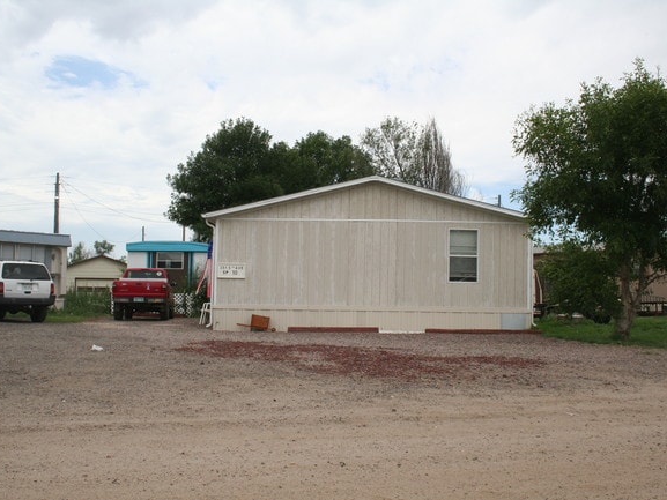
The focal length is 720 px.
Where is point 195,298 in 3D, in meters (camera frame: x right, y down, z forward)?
(-4.99, 1.76, 25.86)

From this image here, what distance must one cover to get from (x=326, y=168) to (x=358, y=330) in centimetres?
2562

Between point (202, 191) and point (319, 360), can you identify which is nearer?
point (319, 360)

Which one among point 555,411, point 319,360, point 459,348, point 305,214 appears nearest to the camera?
point 555,411

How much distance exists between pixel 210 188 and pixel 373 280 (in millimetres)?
18821

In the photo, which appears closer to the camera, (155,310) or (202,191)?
(155,310)

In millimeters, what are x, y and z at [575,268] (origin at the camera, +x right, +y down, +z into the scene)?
(5679, 435, 16918)

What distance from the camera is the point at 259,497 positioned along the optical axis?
492 centimetres

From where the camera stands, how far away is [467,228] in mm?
18430

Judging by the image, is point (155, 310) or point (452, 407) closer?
point (452, 407)

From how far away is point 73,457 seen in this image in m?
5.74

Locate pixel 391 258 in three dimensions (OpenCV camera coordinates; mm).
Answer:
(1476, 207, 18322)

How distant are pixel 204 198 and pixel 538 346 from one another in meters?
23.5

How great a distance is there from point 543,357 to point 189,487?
28.8ft

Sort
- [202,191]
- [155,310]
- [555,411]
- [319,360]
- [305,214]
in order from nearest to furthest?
1. [555,411]
2. [319,360]
3. [305,214]
4. [155,310]
5. [202,191]

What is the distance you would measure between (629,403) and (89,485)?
20.0 feet

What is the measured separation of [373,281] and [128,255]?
1812 centimetres

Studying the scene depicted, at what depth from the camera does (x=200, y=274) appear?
29.5 meters

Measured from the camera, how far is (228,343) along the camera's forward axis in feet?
45.9

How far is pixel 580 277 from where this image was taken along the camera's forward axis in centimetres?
1733

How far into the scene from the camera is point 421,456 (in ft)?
19.6

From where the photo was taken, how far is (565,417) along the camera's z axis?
7.52 metres

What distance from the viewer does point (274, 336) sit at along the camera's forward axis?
53.4 ft
